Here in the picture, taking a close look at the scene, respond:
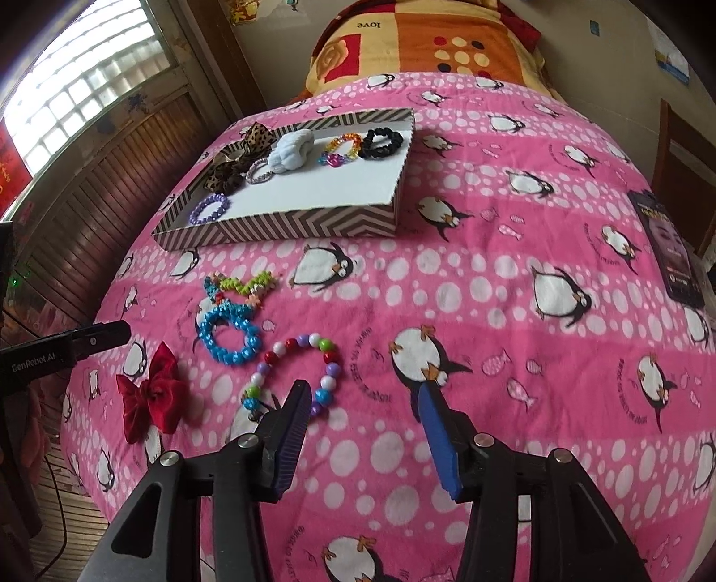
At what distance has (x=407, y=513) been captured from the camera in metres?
0.12

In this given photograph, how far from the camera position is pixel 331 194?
0.27 m

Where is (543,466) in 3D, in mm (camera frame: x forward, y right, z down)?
(62, 56, 46)

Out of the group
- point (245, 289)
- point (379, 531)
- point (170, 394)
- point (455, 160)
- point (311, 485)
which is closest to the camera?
point (379, 531)

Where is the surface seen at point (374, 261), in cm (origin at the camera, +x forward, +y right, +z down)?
(21.4, 1.1, -4.4)

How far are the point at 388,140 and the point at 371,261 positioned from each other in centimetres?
21.4

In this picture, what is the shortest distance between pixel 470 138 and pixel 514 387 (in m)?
0.31

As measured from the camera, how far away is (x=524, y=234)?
0.20 meters

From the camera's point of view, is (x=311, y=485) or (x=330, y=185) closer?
(x=311, y=485)

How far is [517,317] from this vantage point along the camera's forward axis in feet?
0.54

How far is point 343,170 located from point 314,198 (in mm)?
55

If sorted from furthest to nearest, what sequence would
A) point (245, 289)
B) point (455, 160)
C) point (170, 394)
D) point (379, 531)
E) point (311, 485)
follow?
point (455, 160) > point (245, 289) > point (170, 394) > point (311, 485) > point (379, 531)

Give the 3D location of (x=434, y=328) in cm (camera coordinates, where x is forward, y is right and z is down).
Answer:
(17.6, 4.8, 0.7)

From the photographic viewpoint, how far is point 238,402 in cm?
18.0

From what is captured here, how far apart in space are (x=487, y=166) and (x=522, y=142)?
3.36 inches

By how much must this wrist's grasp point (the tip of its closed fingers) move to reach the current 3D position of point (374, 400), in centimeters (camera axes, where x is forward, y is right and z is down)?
(3.3, 0.7, 1.3)

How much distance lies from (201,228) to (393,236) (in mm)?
203

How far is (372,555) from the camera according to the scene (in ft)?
0.37

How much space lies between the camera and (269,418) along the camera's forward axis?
90 mm

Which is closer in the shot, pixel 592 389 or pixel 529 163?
pixel 592 389

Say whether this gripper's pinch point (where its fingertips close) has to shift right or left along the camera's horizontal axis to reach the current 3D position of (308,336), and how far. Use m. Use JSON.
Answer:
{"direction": "left", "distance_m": 0.037}

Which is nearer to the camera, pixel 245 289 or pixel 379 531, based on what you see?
pixel 379 531

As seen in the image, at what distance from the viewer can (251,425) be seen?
169 mm

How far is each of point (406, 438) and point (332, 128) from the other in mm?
401

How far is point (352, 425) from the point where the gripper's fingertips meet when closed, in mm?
40

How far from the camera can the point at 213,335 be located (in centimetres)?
21.6

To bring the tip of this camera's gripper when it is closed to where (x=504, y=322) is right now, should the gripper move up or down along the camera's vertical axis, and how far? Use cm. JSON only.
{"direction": "up", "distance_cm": 3.4}
